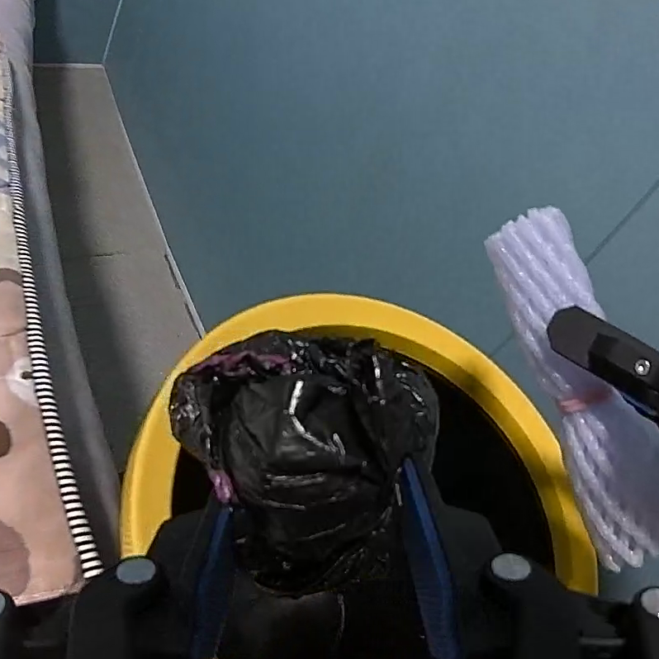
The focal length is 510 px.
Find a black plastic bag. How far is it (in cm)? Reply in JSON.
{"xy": [302, 429], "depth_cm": 10.5}
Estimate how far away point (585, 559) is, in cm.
26.7
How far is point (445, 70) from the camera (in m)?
0.429
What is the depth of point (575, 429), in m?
0.178
